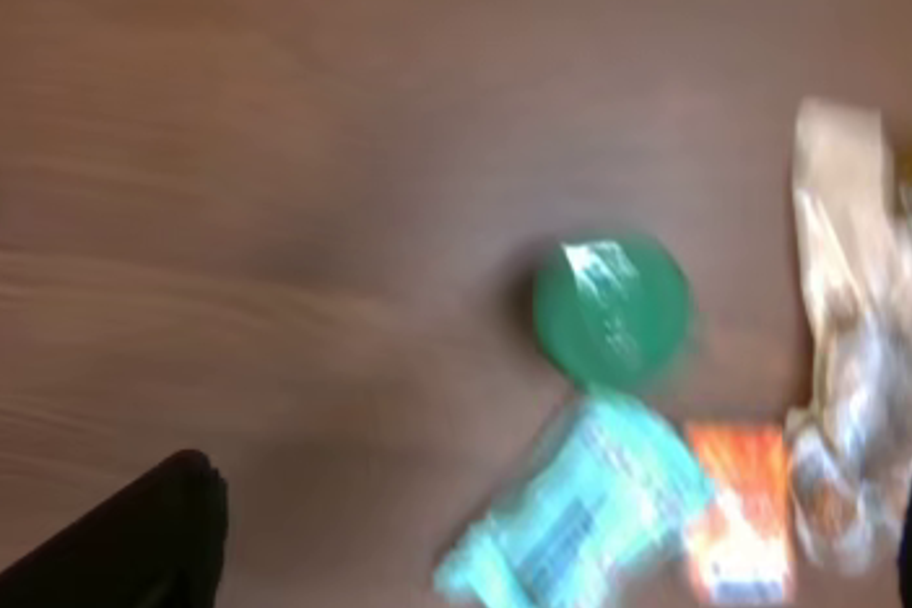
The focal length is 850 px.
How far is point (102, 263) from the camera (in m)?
0.403
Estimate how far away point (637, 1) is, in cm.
45.0
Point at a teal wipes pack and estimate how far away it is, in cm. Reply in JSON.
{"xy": [588, 523], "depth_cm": 38.5}
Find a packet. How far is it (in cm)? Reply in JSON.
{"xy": [736, 539], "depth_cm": 39.5}
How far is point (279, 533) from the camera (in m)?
0.399
